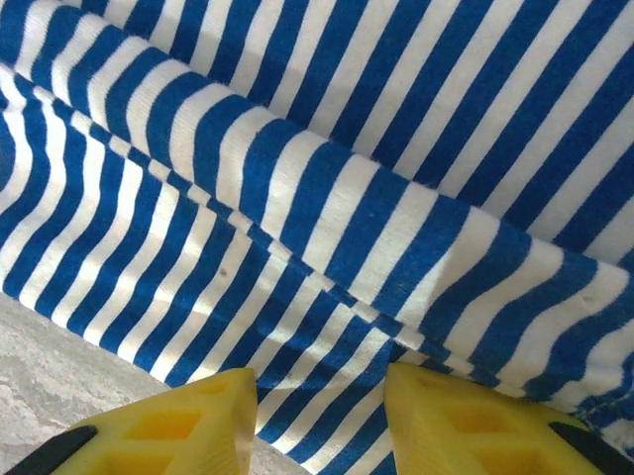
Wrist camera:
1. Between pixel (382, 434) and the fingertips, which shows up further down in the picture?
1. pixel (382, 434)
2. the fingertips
1. pixel (382, 434)
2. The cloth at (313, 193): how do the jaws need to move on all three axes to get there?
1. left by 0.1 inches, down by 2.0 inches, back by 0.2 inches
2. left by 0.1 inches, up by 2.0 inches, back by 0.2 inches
2. left by 0.1 inches, up by 2.0 inches, back by 0.2 inches
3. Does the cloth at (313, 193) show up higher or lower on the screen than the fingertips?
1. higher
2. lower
1. higher
